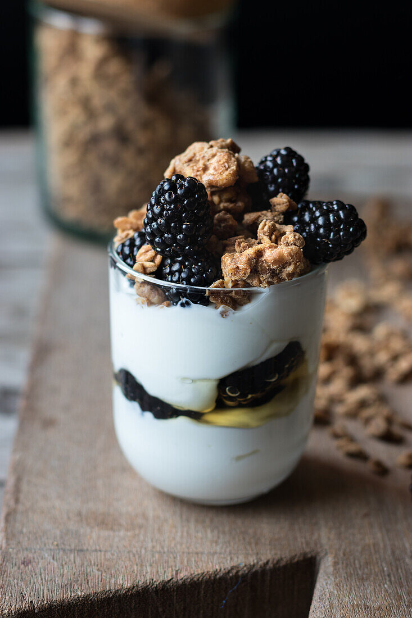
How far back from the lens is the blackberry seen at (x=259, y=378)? approximately 0.349 meters
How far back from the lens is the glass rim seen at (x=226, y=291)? approximately 0.332 meters
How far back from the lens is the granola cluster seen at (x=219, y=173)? approximately 0.345 meters
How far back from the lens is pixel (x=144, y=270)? approximately 0.343 meters
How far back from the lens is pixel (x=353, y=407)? approximately 0.439 meters
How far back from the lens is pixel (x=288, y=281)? approximately 0.339 meters
